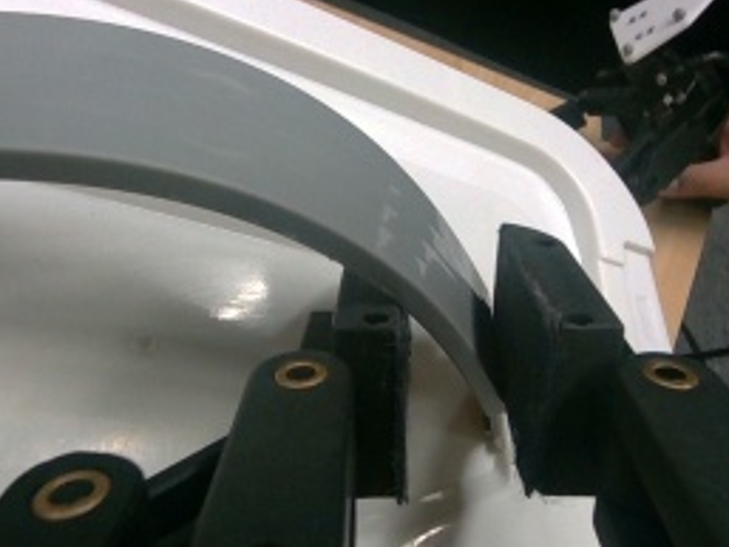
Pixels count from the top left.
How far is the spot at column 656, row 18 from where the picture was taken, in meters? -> 0.365 meters, roughly.
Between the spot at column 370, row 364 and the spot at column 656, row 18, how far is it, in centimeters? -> Around 37.6 centimeters, point to point.
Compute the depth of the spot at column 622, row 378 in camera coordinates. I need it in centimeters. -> Maybe 7.3 centimeters.
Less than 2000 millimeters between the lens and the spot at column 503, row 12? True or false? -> true
